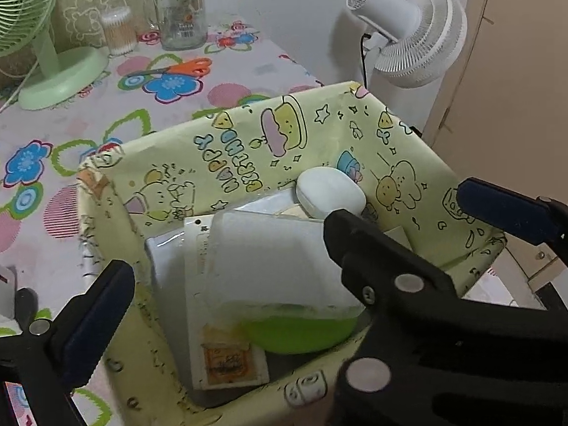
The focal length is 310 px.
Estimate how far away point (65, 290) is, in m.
0.198
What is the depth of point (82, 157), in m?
0.295
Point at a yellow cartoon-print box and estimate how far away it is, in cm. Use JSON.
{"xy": [254, 138], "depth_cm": 19.5}
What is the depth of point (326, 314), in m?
0.139
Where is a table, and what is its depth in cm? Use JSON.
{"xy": [66, 128], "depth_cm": 33.0}
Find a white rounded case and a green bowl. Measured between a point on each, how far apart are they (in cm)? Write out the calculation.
White rounded case: pixel (330, 193), depth: about 21.3 cm
Green bowl: pixel (298, 331), depth: about 15.1 cm
Offset in the image plane: about 7.9 cm
Depth offset = 21.3 - 15.1 = 6.2 cm
Distance = sqrt(offset in the image plane^2 + depth offset^2) = sqrt(7.9^2 + 6.2^2) = 10.0 cm
